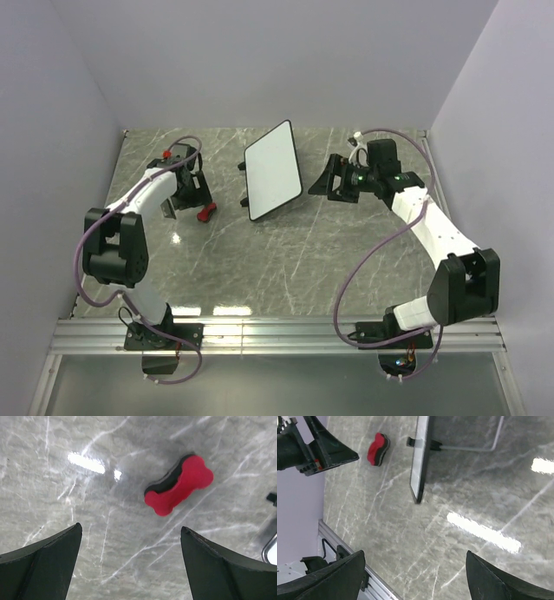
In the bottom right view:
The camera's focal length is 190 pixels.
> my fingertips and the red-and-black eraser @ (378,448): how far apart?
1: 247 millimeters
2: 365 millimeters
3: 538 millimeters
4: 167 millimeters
2
